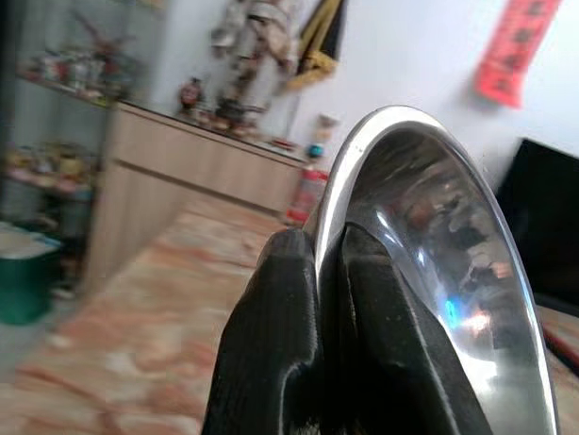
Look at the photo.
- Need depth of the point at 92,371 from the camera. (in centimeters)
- approx. 37.8 cm
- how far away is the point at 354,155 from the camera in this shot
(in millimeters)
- approx. 100 mm
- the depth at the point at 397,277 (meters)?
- approx. 0.072 m
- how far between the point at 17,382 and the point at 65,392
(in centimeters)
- approx. 4.1 cm
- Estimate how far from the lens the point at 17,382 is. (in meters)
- approx. 0.340 m
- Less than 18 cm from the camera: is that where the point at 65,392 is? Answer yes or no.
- no
